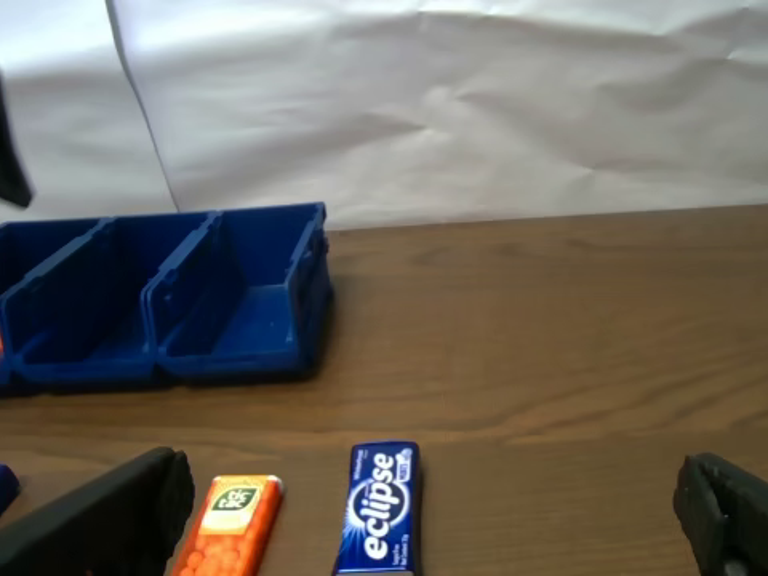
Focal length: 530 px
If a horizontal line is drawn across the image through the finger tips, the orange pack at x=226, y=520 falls below it.
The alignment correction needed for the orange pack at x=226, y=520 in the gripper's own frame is 109 mm to the left and 152 mm down.
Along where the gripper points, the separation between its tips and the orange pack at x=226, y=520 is 102 mm.
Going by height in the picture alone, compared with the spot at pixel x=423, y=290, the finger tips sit lower.
